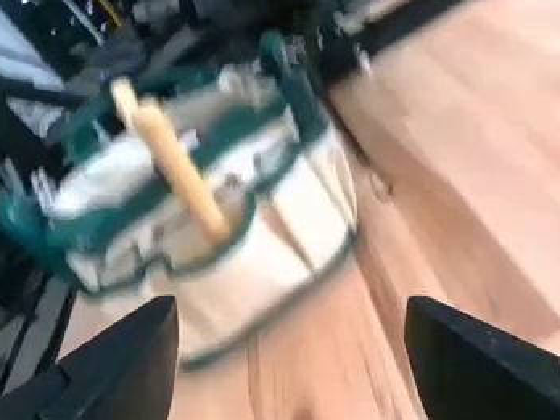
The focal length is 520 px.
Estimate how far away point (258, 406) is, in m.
0.331
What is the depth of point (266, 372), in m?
0.348
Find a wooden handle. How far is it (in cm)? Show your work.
Pixel: (150, 121)
Edges: (140, 104), (223, 242)
Span in the image = √((223 - 140)² + (242 - 104)²) = 161 px
Real span ≈ 9.4 cm
Distance from the camera = focal length · real span / span in the image = 520 · 9.4 / 161 = 30.4 cm
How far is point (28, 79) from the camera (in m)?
0.619
